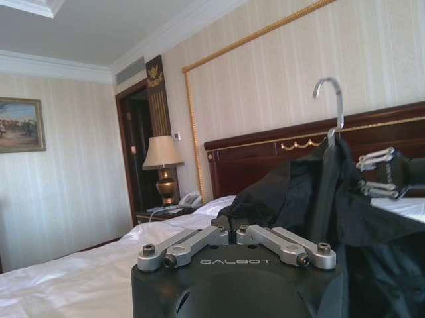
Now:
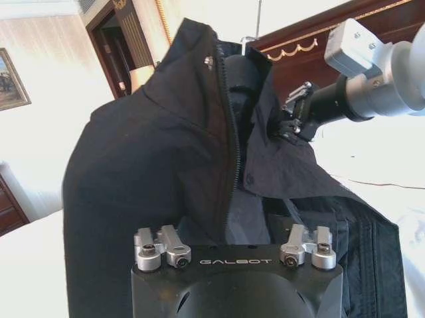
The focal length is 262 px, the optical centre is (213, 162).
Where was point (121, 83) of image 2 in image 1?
[133, 147]
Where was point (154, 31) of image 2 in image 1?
[179, 109]
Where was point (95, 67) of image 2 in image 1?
[113, 129]
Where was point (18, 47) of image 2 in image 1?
[52, 101]
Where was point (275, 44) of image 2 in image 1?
[290, 136]
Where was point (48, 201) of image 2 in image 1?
[27, 252]
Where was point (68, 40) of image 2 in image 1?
[96, 103]
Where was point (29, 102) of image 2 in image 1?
[44, 149]
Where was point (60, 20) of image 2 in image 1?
[95, 86]
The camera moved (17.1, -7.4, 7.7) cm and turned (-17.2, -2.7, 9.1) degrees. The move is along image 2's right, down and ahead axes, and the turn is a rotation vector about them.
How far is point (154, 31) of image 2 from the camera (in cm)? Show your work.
Match in image 1: (179, 109)
Lens distortion: small
With the camera's turn undone = (179, 109) rotated by (17.2, 2.7, -9.1) degrees = (173, 26)
Shift in x = 173 - 154 = 19 px
Pixels from centre = 173 - 213 = -40 px
Depth = (focal length * move right - pixels from centre * move ahead) / shift = (262 * 17.1 - (-40) * 7.7) / 19 = (4480.2 - (-308)) / 19 = 4788.2 / 19 = 252.0 cm
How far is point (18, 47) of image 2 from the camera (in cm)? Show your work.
Match in image 1: (52, 101)
Lens distortion: small
With the camera's turn undone = (52, 101) rotated by (17.2, 2.7, -9.1) degrees = (38, 42)
Shift in x = 38 - 18 = 20 px
Pixels from centre = 38 - 213 = -175 px
Depth = (focal length * move right - pixels from centre * move ahead) / shift = (262 * 17.1 - (-175) * 7.7) / 20 = (4480.2 - (-1347.5)) / 20 = 5827.7 / 20 = 291.4 cm
